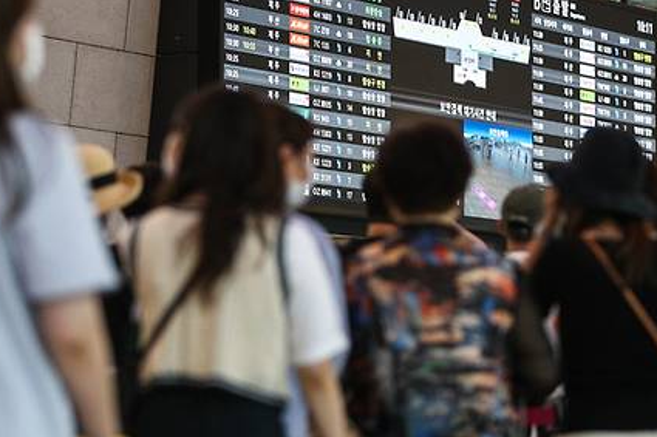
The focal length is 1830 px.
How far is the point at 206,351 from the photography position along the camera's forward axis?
12.2 feet

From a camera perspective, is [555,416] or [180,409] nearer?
[180,409]

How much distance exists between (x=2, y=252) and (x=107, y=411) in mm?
307

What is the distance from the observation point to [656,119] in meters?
13.0

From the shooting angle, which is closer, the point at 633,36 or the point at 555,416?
the point at 555,416

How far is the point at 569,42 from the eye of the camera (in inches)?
484

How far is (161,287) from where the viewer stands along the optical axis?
3.74 meters

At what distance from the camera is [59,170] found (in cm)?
285

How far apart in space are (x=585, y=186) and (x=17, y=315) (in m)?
2.16

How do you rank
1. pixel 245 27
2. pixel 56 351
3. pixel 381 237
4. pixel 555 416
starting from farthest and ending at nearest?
pixel 245 27
pixel 555 416
pixel 381 237
pixel 56 351

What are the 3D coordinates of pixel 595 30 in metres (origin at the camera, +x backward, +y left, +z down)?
(-12.57, -1.85, -1.30)

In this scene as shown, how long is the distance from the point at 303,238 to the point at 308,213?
21.5ft

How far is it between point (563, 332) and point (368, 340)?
1.99 feet

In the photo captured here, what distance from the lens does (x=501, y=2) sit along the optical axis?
11.8 m

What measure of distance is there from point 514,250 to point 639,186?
1625 mm

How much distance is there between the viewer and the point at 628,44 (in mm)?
12826

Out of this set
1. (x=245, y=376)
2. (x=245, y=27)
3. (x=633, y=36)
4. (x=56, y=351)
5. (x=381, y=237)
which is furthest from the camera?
(x=633, y=36)

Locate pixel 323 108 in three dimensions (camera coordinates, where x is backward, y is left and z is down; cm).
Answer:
(-1076, 3, -65)

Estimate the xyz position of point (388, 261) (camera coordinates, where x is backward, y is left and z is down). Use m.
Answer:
(-4.23, -0.14, 0.10)

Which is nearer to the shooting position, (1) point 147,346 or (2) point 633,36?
(1) point 147,346

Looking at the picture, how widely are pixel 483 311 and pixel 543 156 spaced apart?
7.78 metres

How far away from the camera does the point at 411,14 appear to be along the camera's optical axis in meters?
11.3

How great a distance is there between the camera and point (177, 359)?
12.2 feet
